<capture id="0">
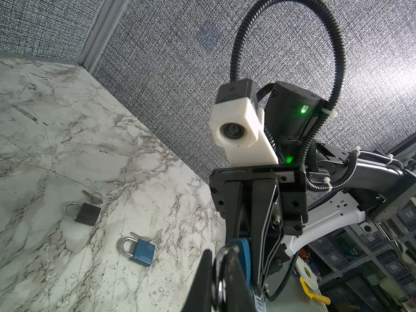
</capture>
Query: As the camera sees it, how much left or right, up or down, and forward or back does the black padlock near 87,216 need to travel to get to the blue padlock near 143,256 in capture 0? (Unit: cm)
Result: 8.4 to the right / 7.3 down / 2.1 forward
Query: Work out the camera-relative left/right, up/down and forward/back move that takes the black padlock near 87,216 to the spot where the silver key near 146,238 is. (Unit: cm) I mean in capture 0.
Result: 7.4 to the right / 6.1 down / 6.1 forward
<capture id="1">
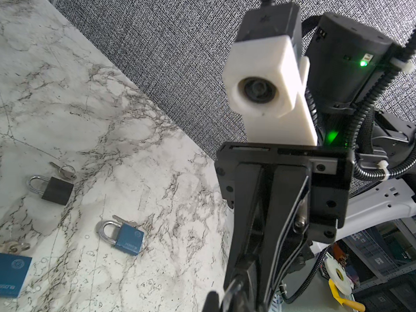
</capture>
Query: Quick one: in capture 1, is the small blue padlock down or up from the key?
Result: down
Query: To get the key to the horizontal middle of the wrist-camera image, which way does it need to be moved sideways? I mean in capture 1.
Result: right
